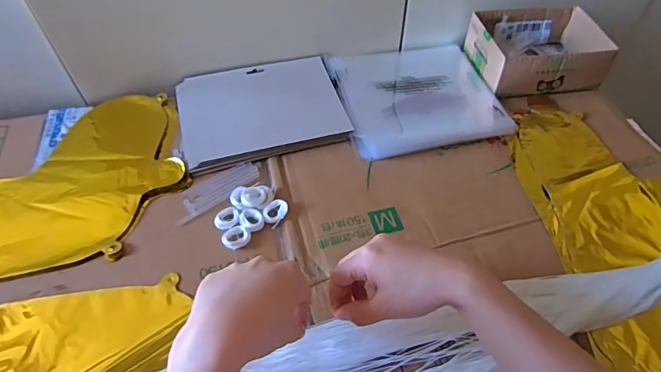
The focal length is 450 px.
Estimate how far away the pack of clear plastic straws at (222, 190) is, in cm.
51.0
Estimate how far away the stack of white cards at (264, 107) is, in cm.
59.4
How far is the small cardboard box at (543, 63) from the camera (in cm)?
68.0
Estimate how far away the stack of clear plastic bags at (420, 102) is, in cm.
64.5
